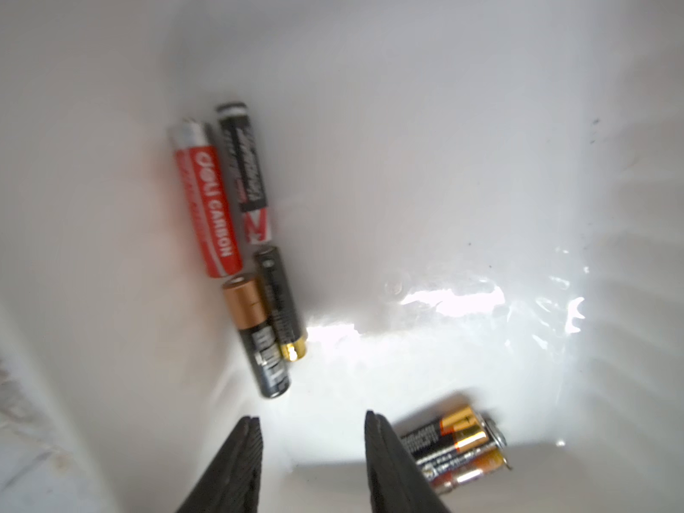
(1) What's the depth to the spot at pixel (238, 312) (cm)? Use a full sentence.
Solution: Looking through the camera, the spot at pixel (238, 312) is about 9.9 centimetres away.
(2) Can you tell if the spot at pixel (210, 196) is more than 5 centimetres away from the camera? Reply YES or NO.
Solution: YES
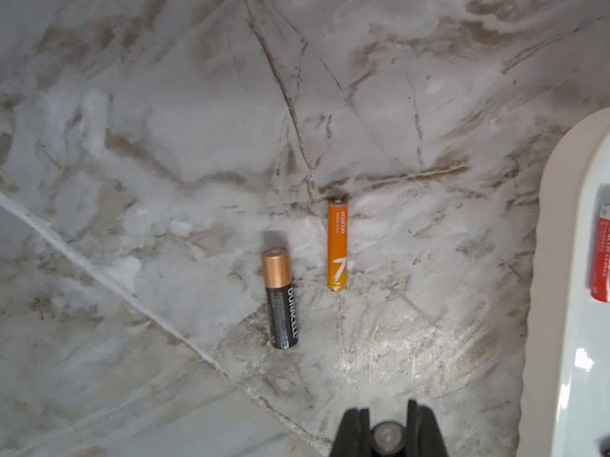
(3) What's the depth to the spot at pixel (452, 71) (cm)? Use a full sentence.
Solution: Looking through the camera, the spot at pixel (452, 71) is about 18.8 centimetres away.
(4) Can you tell if the spot at pixel (139, 220) is more than 17 centimetres away from the camera? Reply YES or NO.
Solution: YES
